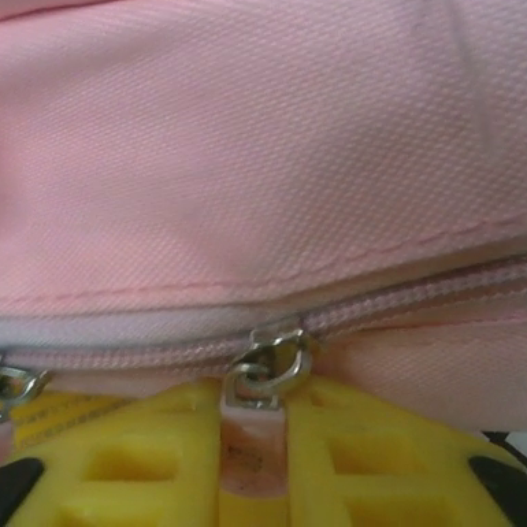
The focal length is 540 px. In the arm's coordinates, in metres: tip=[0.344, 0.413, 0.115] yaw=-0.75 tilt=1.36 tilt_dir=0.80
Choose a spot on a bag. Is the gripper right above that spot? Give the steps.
Bag: pixel (4, 177)
Going straight down, the gripper lands at: (255, 403)
Gap right in the image ≈ -0.045 m
Gap up in the image ≈ 0.021 m
Image right, in the arm's axes = (cos(yaw), sin(yaw)) = (cos(-0.75), sin(-0.75)) = (0.732, -0.682)
Image up, in the arm's axes = (-sin(yaw), cos(yaw)) = (0.682, 0.732)
Move = gap right × image right + gap up × image up = -0.045 × (0.732, -0.682) + 0.021 × (0.682, 0.732) = (-0.019, 0.046) m
Target = tip + move = (0.344, 0.413) + (-0.019, 0.046) = (0.325, 0.459) m
Length of the move = √((-0.019)² + 0.046²) = 0.050 m
Lined up (within 0.02 m)? 0.050 ≥ 0.02, so no
